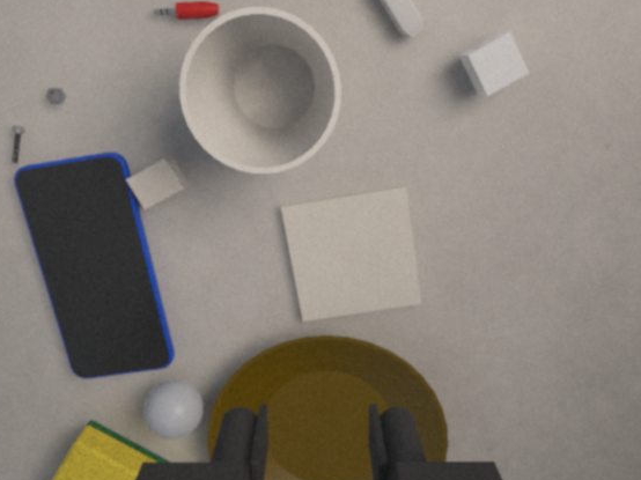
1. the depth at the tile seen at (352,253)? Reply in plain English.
The camera is 399mm from the tile seen at (352,253).
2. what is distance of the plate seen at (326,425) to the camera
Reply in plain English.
Close to 438mm.
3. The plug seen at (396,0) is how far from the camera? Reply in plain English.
About 349mm from the camera.
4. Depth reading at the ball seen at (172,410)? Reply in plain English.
Around 400mm.
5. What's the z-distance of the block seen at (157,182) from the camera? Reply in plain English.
About 380mm from the camera.
